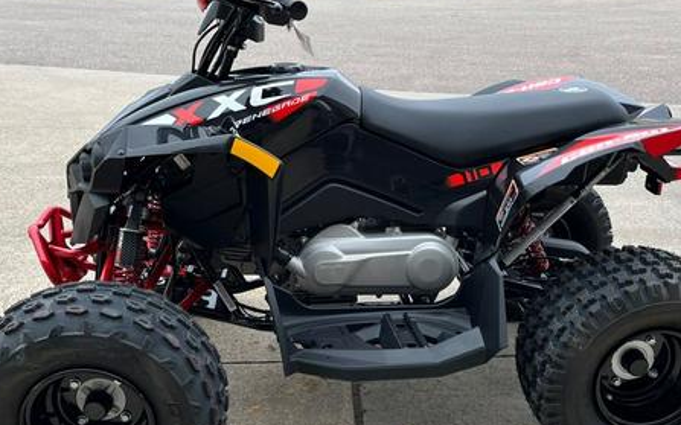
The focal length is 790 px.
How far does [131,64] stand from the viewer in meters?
9.68

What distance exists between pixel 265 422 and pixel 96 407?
2.39ft

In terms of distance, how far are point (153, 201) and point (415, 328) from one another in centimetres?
99

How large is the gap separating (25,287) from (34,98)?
4336mm

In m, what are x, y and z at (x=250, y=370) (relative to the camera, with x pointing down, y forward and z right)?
(0.64, 3.23, -0.36)

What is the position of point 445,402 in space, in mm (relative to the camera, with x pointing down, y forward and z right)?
(729, 3031, 404)

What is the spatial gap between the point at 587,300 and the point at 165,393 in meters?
1.31

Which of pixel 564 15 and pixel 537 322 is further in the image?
pixel 564 15

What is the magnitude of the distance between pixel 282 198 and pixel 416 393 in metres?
1.02

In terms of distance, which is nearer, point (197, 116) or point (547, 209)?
point (197, 116)

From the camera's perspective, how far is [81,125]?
669 centimetres

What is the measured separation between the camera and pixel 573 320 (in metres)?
2.45

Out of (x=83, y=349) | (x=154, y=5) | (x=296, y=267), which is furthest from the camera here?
(x=154, y=5)

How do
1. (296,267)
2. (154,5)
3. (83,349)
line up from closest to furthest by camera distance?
(83,349), (296,267), (154,5)

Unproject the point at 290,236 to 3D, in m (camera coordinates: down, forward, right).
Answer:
(0.08, 2.71, -0.17)

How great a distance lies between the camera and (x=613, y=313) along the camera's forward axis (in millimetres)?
2421

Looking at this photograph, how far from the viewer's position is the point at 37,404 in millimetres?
2380

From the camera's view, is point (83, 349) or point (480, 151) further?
point (480, 151)

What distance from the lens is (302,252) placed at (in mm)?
2644

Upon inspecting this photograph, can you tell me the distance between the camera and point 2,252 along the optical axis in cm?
425

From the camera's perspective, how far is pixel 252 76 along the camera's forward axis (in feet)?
8.46

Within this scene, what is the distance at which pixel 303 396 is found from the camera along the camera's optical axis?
10.1ft

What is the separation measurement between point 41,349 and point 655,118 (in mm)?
2111
